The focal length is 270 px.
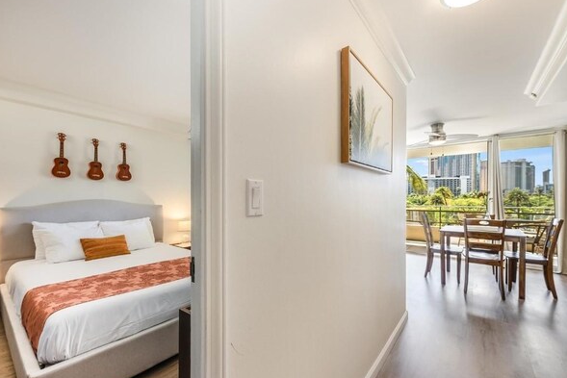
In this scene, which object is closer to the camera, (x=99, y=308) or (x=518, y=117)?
(x=99, y=308)

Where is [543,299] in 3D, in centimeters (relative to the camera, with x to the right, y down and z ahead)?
(296, 126, 305)

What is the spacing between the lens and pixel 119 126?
3.70 meters

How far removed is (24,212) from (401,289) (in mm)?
3958

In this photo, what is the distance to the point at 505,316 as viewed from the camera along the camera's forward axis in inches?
104

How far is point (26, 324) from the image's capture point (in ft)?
5.83

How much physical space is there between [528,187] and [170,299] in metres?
5.98

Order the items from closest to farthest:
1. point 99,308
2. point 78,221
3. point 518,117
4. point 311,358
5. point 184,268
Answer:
point 311,358, point 99,308, point 184,268, point 78,221, point 518,117

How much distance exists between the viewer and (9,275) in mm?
2554

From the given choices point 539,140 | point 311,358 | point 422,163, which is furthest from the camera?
point 422,163

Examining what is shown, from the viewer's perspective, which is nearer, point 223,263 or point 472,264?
point 223,263

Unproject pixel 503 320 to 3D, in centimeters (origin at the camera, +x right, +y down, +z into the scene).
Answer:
(210, 126, 255)

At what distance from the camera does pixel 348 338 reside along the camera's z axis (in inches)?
58.2

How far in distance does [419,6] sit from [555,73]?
5.24 ft

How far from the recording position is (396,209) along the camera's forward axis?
2.36 meters

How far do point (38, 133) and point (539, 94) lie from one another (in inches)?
214

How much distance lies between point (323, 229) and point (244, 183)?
0.56 meters

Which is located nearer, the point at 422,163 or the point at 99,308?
the point at 99,308

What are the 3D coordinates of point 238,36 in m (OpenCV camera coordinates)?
(-0.14, -0.47, 0.84)

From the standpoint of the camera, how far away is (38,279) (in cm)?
219

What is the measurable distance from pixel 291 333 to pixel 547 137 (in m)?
5.92

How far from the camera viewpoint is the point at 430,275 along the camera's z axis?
13.2ft

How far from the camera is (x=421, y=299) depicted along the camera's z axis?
10.1ft
